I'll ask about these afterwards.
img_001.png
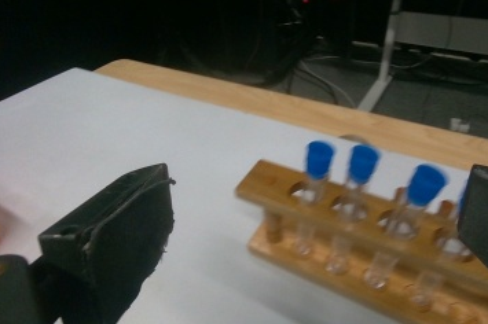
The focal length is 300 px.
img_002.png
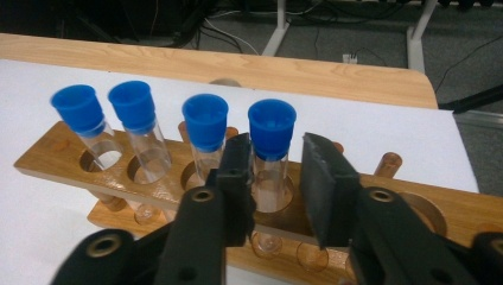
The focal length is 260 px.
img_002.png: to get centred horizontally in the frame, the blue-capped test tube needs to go right.
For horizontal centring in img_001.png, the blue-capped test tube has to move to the left.
